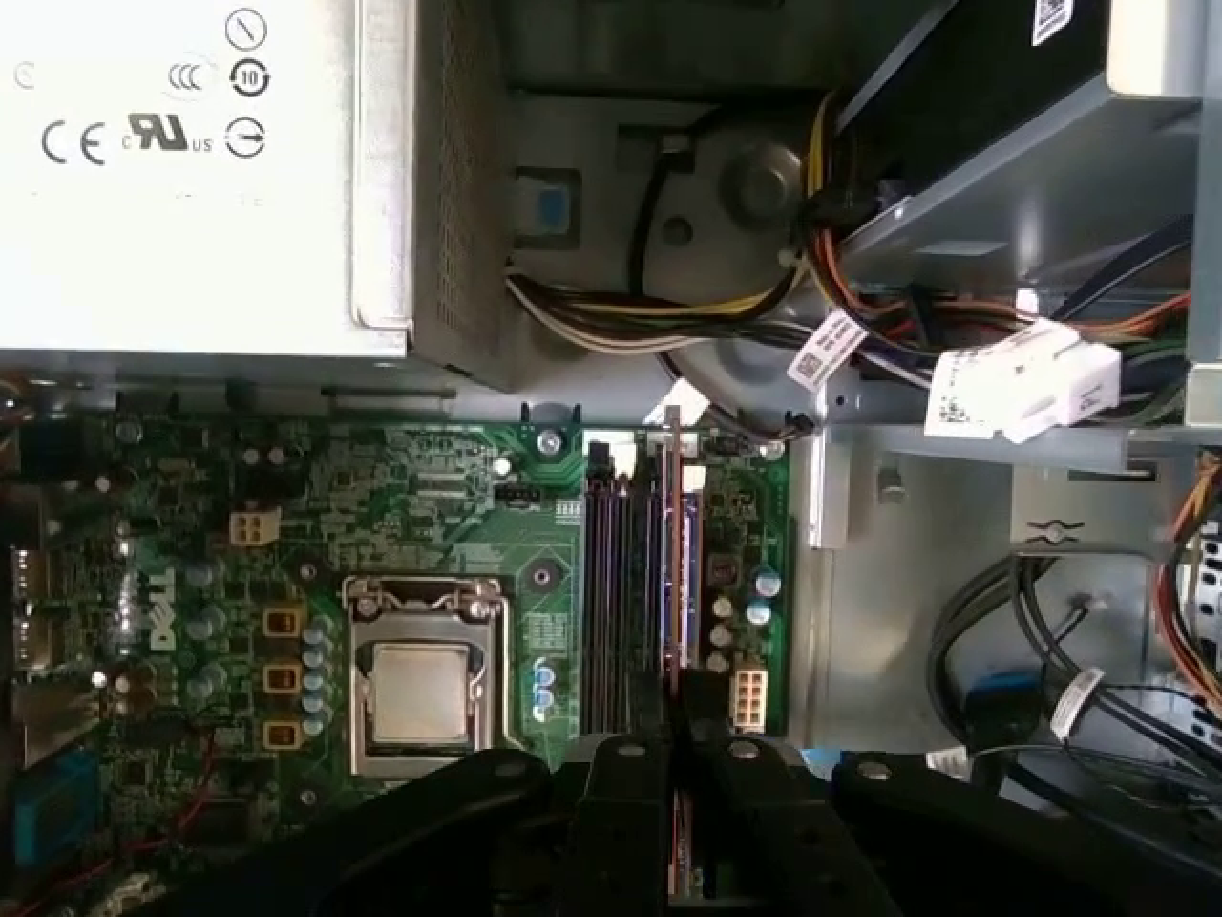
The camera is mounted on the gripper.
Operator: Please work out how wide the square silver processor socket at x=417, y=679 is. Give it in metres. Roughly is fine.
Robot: My estimate is 0.03 metres.
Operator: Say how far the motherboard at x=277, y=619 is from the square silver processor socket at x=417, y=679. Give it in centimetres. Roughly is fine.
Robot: That's roughly 5 centimetres.
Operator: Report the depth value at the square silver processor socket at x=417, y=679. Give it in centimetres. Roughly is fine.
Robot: About 24 centimetres.
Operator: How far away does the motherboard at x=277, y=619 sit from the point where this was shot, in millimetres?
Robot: Somewhere near 236 millimetres.
